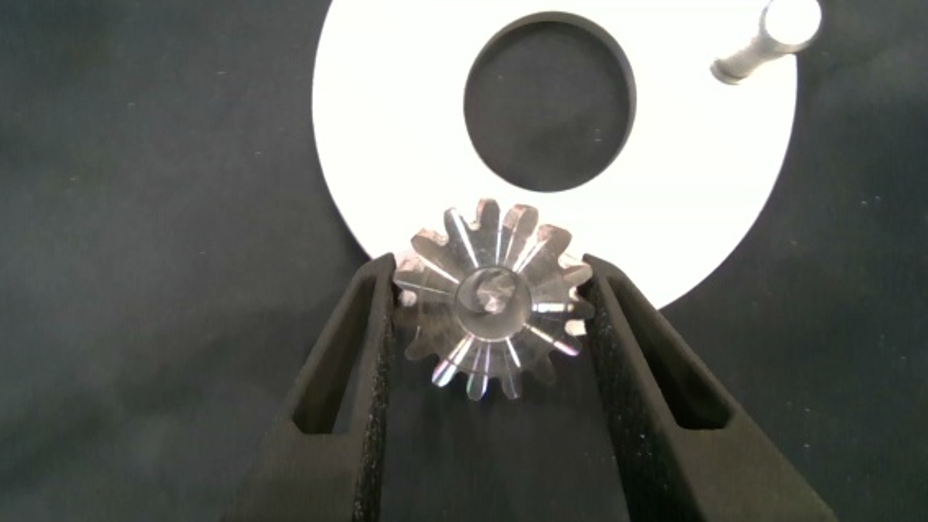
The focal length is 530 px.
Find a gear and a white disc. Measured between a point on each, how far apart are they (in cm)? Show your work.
Gear: at (486, 279), depth ≈ 11.2 cm
White disc: at (662, 215), depth ≈ 15.3 cm
Gap in the image plane ≈ 5.8 cm
Depth gap = 15.3 - 11.2 = 4.1 cm
Straight-line distance = sqrt(gap in the image plane^2 + depth gap^2) = sqrt(5.8^2 + 4.1^2) = 7.1 cm
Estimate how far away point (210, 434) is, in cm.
18.2
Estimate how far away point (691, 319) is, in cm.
16.3
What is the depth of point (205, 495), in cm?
18.5
